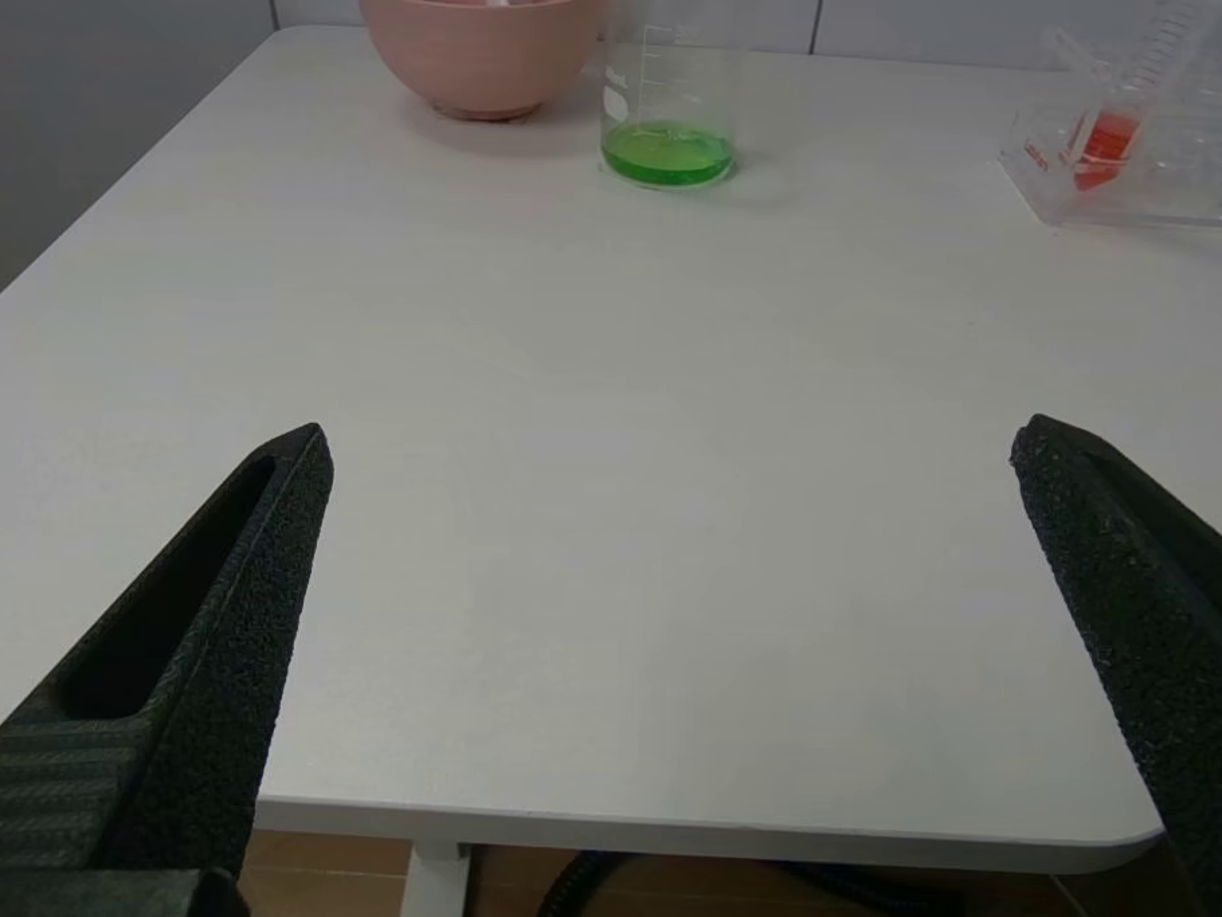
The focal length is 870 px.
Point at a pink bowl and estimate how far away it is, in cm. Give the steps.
Position in the image: (489, 58)
Endpoints: (383, 60), (587, 60)
Size in pixels = 587 - 383 = 204 px
True size ~ 11.7 cm
Depth = focal length * true size / size in pixels = 870 * 11.7 / 204 = 49.9 cm
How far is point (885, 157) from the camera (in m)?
0.501
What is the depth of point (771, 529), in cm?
29.2
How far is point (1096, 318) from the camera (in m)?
0.390
